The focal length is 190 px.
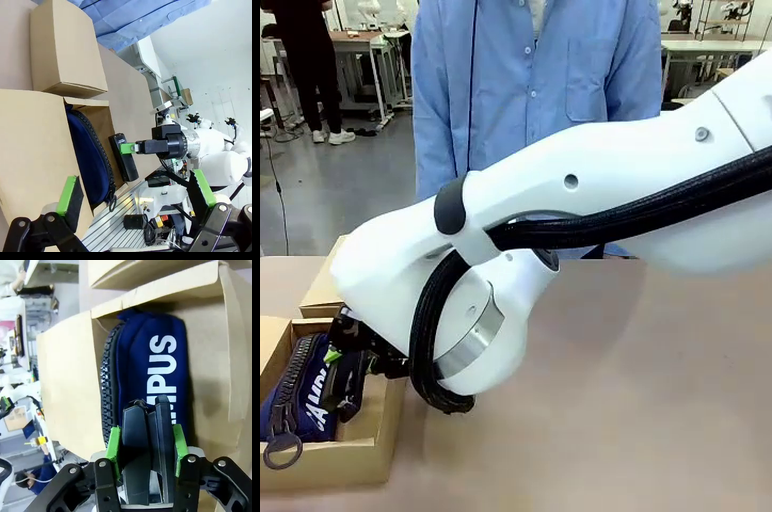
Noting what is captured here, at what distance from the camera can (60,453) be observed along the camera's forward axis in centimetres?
188.0

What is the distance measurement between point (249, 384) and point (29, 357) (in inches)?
65.77

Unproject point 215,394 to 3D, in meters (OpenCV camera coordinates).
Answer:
(0.104, 0.009, 0.206)

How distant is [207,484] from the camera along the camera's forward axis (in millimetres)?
92

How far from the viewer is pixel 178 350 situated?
0.220m

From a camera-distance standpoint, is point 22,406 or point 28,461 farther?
point 28,461

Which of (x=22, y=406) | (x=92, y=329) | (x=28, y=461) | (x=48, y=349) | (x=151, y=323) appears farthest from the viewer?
(x=28, y=461)

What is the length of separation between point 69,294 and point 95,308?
2786mm

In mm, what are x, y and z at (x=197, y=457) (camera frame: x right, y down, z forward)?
(41, 41, 100)

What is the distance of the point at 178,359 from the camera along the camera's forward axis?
22.2 centimetres

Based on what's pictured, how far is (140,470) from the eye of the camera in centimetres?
12.8

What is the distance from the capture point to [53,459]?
183.0cm

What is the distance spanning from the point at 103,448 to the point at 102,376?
124 millimetres

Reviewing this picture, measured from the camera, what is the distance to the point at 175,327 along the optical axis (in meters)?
0.213

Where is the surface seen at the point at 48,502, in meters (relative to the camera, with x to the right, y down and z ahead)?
(-0.040, 0.058, 0.078)

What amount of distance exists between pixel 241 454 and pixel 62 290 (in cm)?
331.9

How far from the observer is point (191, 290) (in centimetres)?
12.1

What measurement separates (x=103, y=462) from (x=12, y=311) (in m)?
3.864

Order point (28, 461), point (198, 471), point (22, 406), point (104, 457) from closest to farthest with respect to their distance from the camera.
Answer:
point (198, 471)
point (104, 457)
point (22, 406)
point (28, 461)

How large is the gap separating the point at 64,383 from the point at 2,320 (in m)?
3.849

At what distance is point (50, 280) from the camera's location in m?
1.448

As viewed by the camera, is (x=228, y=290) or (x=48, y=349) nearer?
(x=228, y=290)

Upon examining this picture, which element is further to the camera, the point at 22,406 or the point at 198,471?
the point at 22,406
